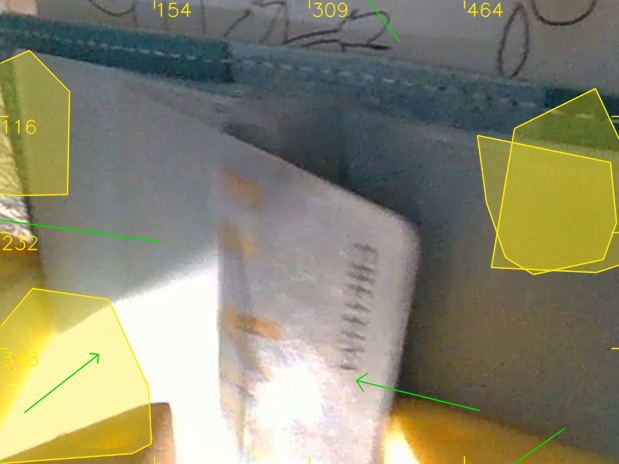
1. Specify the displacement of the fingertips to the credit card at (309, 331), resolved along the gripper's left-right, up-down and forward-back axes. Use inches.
Along the gripper's own axes, the credit card at (309, 331) is offset from the fingertips by 0.2 inches right, 0.6 inches up and 0.0 inches forward.
